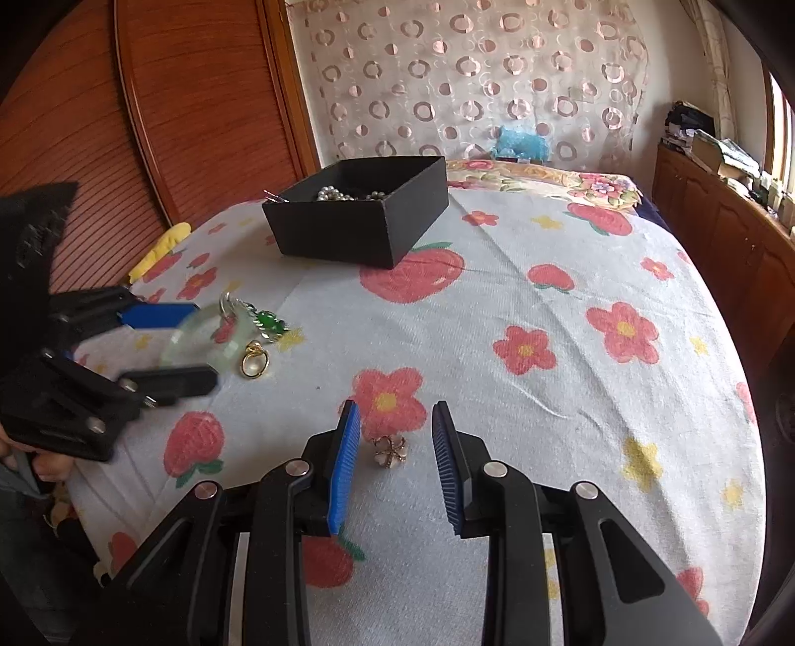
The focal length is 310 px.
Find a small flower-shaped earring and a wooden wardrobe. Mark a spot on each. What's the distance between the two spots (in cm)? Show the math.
Small flower-shaped earring: pixel (393, 451), depth ≈ 12.4 cm
Wooden wardrobe: pixel (192, 146), depth ≈ 70.6 cm
Difference across the image ≈ 96.1 cm
Depth difference = 70.6 - 12.4 = 58.2 cm
Straight-line distance = √(difference across the image² + depth difference²) = √(96.1² + 58.2²) = 112.3 cm
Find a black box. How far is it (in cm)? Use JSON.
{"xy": [376, 232], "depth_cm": 20.6}
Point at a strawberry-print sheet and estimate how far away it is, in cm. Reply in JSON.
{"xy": [572, 339], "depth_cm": 15.7}
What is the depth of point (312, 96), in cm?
170.2
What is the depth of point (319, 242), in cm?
23.9
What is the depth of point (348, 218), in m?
0.207
